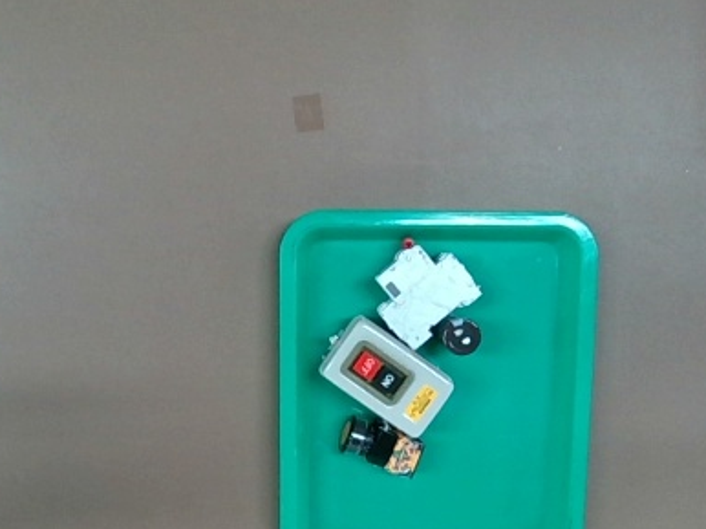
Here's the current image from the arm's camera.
**Could you tell me how far apart the surface at (670,379) and the switch box at (385,374) really are, in centimeters?**
26.3 cm

**What's the length of the vector from the surface at (4,156) to the green tray at (304,445), in centimeters?**
It's about 35.2 cm.

**how far is the surface at (260,218) from the surface at (494,280) in real life
[centimeters]**
I get 20.6 cm.

**Depth to the switch box at (385,374), please. [centimeters]**
Roughly 56.3 cm from the viewpoint.

**The green tray at (304,445) — depth, in centimeters?**
Roughly 60.2 cm from the viewpoint.

**Checking: how far is the surface at (4,156) from my camera right now, in centimeters?**
I'd say 58.5 cm.

**What distance separates the surface at (494,280) from the camera, in centimeters?**
Approximately 61.7 cm.

